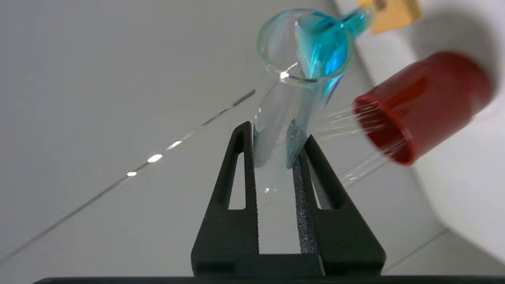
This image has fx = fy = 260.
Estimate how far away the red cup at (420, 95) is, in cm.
23.8
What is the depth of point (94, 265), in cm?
40.7
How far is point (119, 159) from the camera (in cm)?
37.4
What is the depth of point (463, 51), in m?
0.23
